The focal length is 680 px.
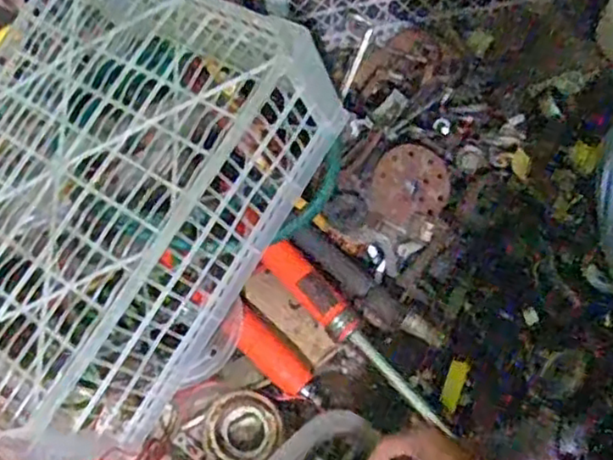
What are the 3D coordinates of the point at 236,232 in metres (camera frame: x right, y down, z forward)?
(-0.065, 0.002, 0.638)

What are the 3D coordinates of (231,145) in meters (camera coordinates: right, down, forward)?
(-0.063, -0.071, 0.572)

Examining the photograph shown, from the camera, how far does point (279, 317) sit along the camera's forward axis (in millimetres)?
769

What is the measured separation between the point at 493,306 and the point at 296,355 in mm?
219

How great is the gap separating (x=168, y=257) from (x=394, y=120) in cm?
33.7

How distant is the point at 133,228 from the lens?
0.567 m

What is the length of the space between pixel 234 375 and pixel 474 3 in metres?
0.610

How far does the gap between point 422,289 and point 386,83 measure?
1.003 ft

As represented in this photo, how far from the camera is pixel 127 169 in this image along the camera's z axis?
0.590m

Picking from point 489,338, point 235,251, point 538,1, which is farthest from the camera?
point 538,1

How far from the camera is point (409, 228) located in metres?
0.748

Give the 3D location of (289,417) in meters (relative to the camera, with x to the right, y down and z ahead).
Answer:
(-0.018, 0.197, 0.711)

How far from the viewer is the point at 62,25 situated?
670 mm

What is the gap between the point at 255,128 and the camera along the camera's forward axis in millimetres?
583

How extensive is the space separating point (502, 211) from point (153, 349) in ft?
1.288

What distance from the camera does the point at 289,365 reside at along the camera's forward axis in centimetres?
72.4

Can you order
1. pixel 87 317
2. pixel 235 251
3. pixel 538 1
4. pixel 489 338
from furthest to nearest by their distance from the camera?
pixel 538 1
pixel 489 338
pixel 235 251
pixel 87 317

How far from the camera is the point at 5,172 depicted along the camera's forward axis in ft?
2.075

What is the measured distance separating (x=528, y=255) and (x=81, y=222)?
1.487ft

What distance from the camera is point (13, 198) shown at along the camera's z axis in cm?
61.8

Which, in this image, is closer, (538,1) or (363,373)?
(363,373)

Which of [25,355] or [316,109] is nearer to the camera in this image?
[25,355]

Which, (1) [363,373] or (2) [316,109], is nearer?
(2) [316,109]
